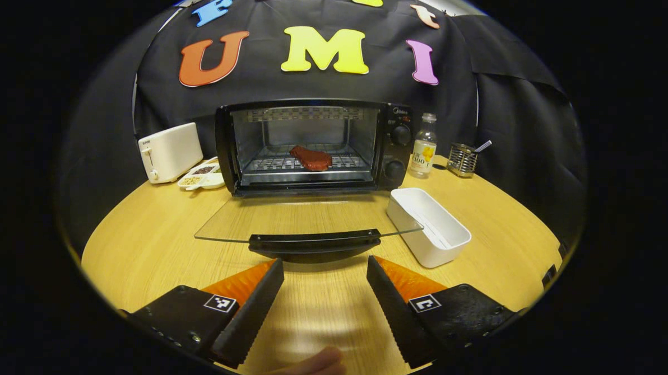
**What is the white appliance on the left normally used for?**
Toasting bread.

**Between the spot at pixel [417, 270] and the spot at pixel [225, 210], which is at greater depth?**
spot at pixel [225, 210]

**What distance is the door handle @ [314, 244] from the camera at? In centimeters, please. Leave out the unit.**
15.9

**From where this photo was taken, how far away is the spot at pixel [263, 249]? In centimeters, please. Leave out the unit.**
15.4

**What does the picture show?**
A gripper faces an open toaster oven with a reddish-brown item inside, on a wooden table with a white toaster, a bottle and a white bin, in front of a black curtain with colorful letters.

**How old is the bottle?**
The photo can't show how old the bottle is.

